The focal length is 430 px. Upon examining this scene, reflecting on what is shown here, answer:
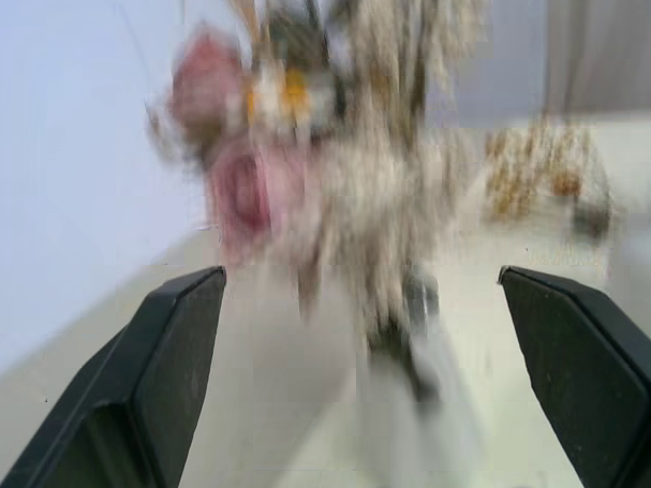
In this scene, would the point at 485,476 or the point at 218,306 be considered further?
the point at 485,476

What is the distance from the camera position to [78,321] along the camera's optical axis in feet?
1.80

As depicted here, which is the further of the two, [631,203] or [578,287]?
[631,203]

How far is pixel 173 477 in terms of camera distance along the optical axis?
69 mm

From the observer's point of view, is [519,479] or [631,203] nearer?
[519,479]

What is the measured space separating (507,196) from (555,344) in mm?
490

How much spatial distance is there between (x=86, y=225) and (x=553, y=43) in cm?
99.1

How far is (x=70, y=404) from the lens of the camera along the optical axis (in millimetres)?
58

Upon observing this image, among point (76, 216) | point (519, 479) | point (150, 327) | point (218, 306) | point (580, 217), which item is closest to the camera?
point (150, 327)

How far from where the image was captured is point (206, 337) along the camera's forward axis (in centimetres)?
8.9

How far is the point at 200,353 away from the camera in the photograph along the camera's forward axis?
8.4cm

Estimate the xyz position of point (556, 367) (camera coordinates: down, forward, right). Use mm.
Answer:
(24, 82, 45)

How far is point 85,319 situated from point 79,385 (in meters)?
0.57

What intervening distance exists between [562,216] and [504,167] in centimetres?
11.3

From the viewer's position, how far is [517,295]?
3.83 inches

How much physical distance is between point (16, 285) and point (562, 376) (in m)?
0.59

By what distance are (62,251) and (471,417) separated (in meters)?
0.51

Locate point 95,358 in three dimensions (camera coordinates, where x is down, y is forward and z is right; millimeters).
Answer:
(18, 64, -35)

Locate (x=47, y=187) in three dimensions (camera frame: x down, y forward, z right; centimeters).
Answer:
(-7.0, 50.8, -34.0)

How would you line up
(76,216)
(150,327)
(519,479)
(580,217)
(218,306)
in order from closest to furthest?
(150,327)
(218,306)
(519,479)
(580,217)
(76,216)

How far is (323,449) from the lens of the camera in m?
0.31

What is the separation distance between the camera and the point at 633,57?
889 mm

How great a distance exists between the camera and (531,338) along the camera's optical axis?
9.2cm
